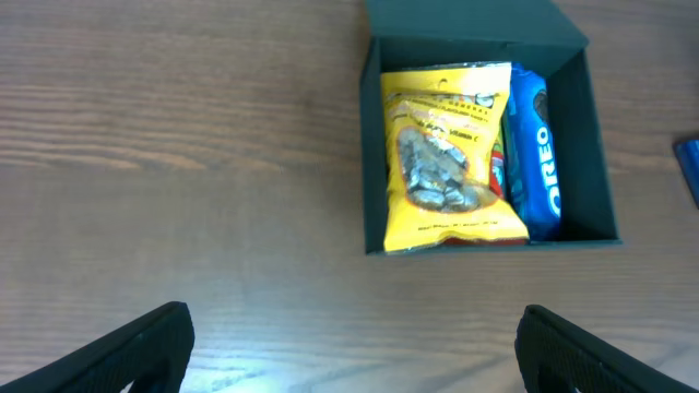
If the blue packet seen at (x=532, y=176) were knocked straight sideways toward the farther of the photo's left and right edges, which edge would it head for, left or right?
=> left
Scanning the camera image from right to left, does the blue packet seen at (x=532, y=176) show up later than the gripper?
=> no
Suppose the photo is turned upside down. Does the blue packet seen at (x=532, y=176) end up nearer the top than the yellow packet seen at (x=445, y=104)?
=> yes
